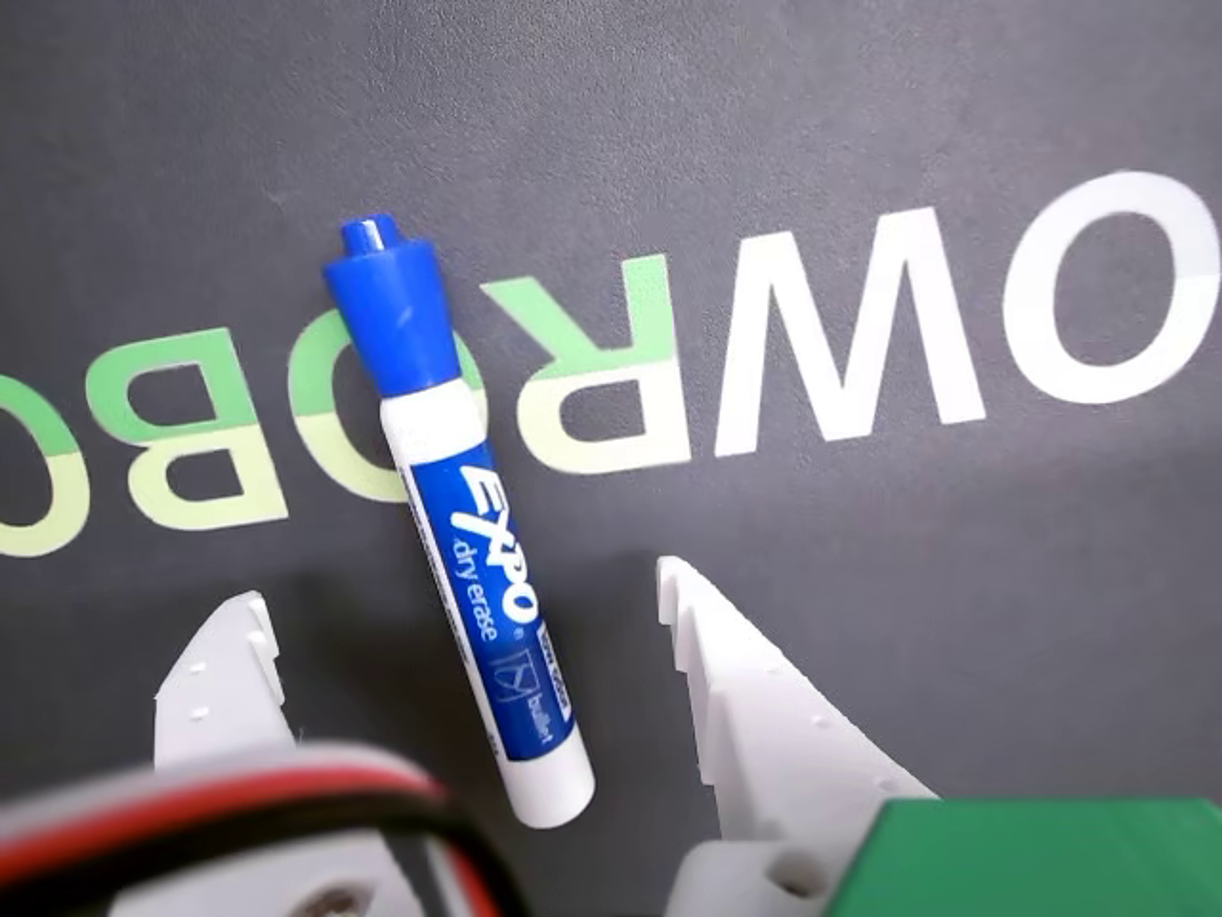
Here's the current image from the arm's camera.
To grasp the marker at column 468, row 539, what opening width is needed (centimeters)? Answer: It measures about 1.6 centimeters.
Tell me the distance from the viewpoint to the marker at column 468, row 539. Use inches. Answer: It's roughly 4.7 inches from the lens.
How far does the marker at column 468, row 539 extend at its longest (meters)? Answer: I make the marker at column 468, row 539 about 0.121 meters.
